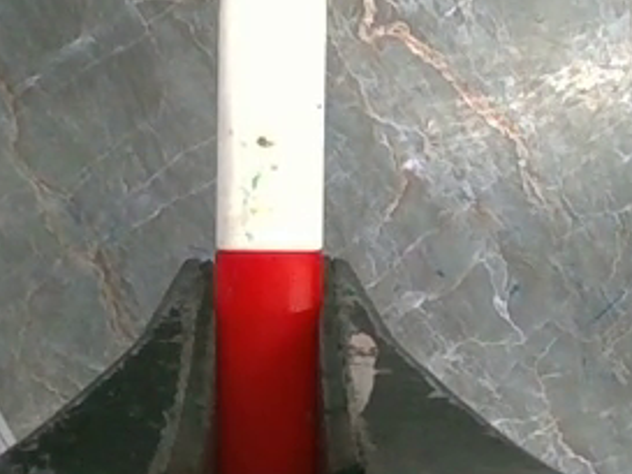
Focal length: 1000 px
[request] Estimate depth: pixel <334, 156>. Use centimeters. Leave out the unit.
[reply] 24.4
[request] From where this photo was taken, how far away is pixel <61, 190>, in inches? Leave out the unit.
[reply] 9.6
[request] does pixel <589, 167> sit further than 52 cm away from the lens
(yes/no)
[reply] no
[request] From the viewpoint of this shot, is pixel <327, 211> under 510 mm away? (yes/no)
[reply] yes
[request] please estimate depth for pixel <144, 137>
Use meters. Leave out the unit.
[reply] 0.241
